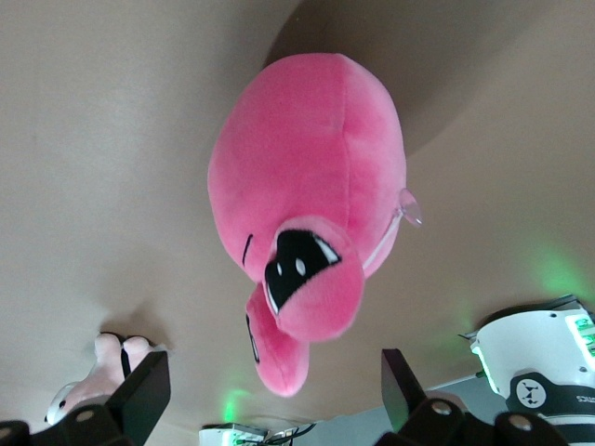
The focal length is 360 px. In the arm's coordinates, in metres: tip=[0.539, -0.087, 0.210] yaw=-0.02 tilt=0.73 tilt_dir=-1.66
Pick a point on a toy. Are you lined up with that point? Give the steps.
Toy: pixel (310, 199)
Where the gripper would land, going straight down: (279, 319)
Gap right in the image ~ 0.013 m
Gap up in the image ~ 0.030 m
Image right, in the arm's axes = (cos(yaw), sin(yaw)) = (cos(-0.02), sin(-0.02)) = (1.000, -0.020)
Image up, in the arm's axes = (-sin(yaw), cos(yaw)) = (0.020, 1.000)
Move = gap right * image right + gap up * image up = 0.013 * (1.000, -0.020) + 0.030 * (0.020, 1.000) = (0.014, 0.030) m
Goal = tip + move = (0.539, -0.087) + (0.014, 0.030) = (0.553, -0.057) m
Distance to move = sqrt(0.014**2 + 0.030**2) = 0.033 m
Lined up (within 0.02 m)? 0.033 >= 0.02, so no
